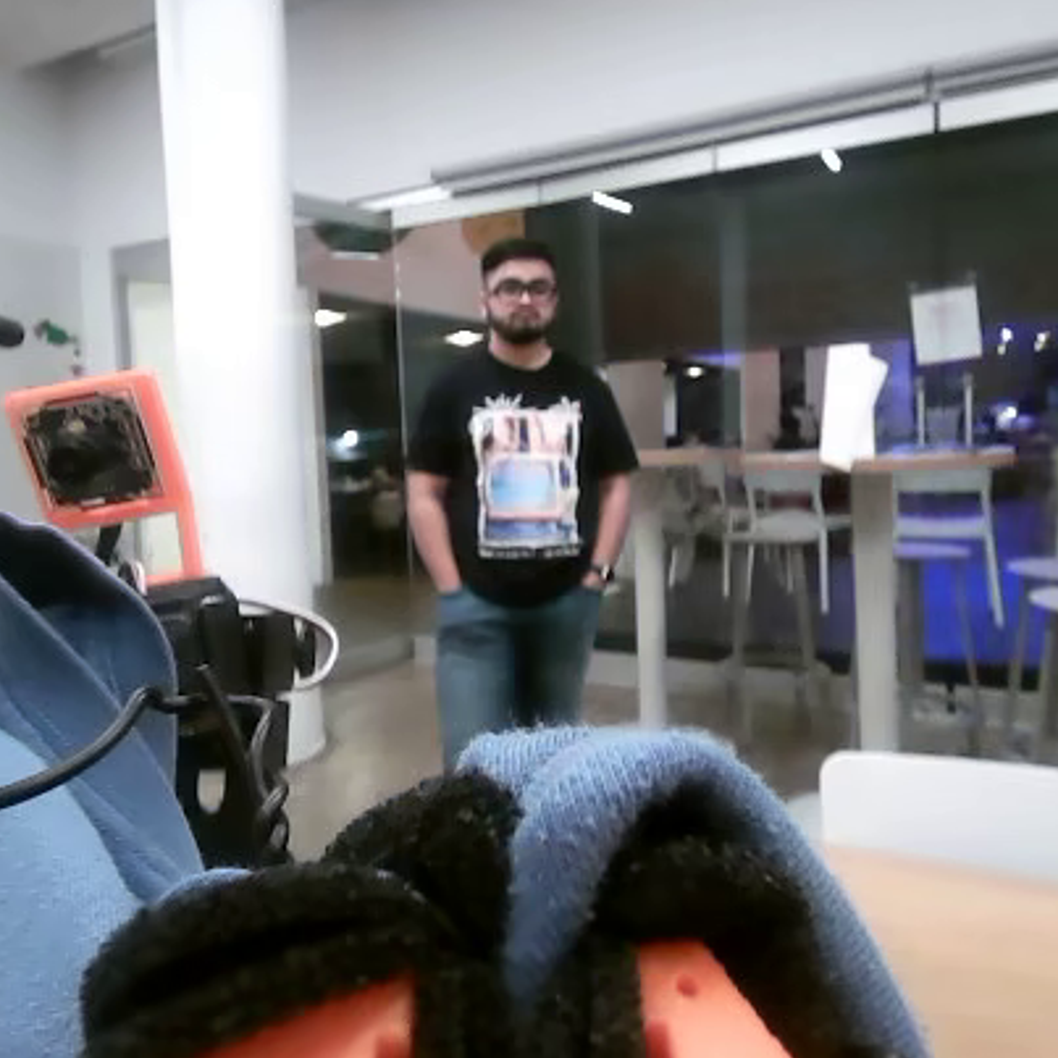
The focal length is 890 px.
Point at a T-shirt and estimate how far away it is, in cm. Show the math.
Location: (518, 442)
Edges: (474, 350), (580, 578)
Span in pixels = √((580 − 474)² + (578 − 350)²) = 251 px
Real span ≈ 50.3 cm
Distance from the camera = focal length × real span / span in pixels = 890 × 50.3 / 251 = 178.4 cm
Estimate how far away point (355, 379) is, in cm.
399.2
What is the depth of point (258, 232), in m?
2.533
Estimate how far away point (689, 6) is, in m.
2.855
